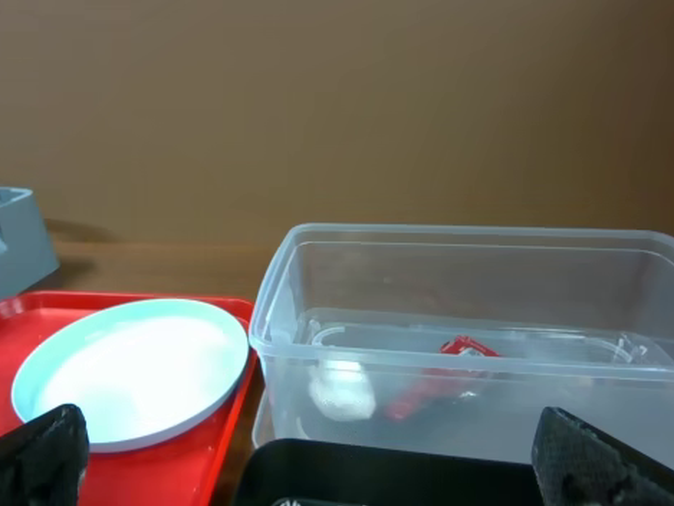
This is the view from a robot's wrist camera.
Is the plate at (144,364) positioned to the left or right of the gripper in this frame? Hmm, left.
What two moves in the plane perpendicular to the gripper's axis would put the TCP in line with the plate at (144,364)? The gripper should go 0.145 meters to the left and 0.179 meters down.
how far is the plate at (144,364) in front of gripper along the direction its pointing 0.253 meters.
